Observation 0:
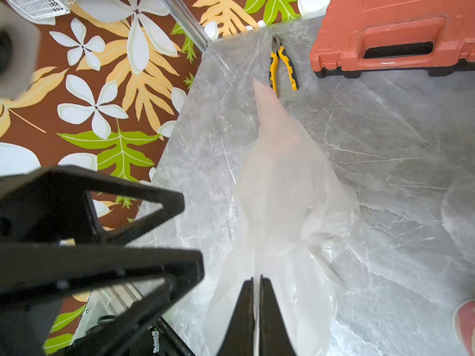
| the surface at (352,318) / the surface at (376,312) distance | 3.1cm |
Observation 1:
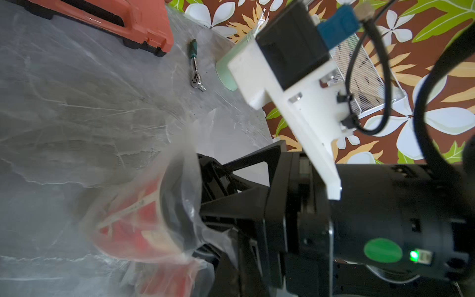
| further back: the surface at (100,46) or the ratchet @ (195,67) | the ratchet @ (195,67) |
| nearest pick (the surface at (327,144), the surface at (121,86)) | the surface at (327,144) |
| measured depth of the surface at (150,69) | 36.3cm |
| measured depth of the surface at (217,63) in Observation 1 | 55.0cm |
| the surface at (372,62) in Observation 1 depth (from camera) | 53.3cm |
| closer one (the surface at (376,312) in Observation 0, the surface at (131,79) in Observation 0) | the surface at (376,312) in Observation 0 |
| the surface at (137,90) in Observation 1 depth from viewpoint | 32.8cm |
